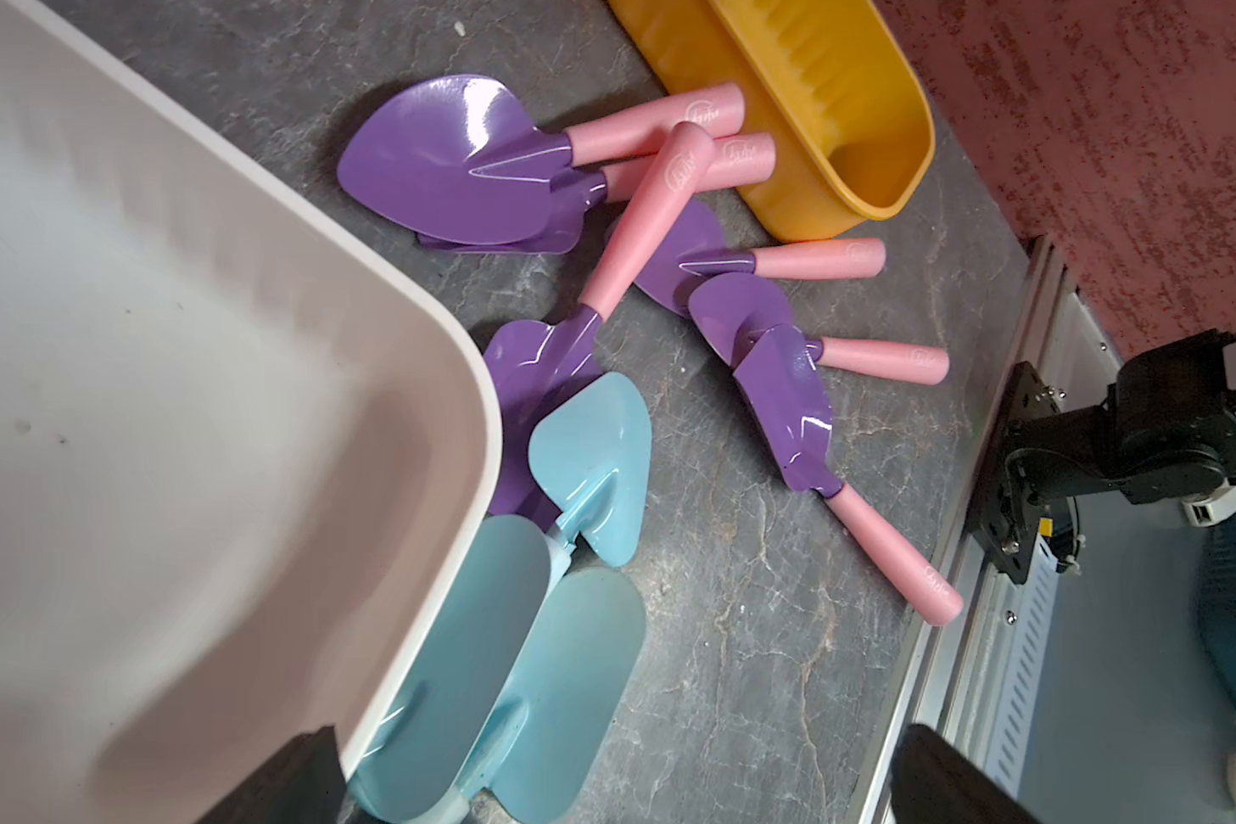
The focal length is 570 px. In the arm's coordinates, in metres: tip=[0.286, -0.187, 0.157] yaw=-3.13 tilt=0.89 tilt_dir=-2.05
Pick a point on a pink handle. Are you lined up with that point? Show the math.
Pink handle: pixel (892, 552)
Where the gripper would land if it went straight down: (439, 687)
Error right in the picture ≈ 0.274 m
Error up in the picture ≈ 0.054 m
Picture right, in the arm's axes = (cos(yaw), sin(yaw)) = (cos(-3.13), sin(-3.13)) = (-1.000, -0.012)
Picture up, in the arm's axes = (-sin(yaw), cos(yaw)) = (0.012, -1.000)
Move = error right * picture right + error up * picture up = 0.274 * (-1.000, -0.012) + 0.054 * (0.012, -1.000) = (-0.273, -0.057) m
Target = tip + move = (0.286, -0.187) + (-0.273, -0.057) = (0.013, -0.244) m
Distance to move = sqrt((-0.273)^2 + (-0.057)^2) = 0.279 m
Lined up (within 0.02 m)? 0.279 >= 0.02, so no
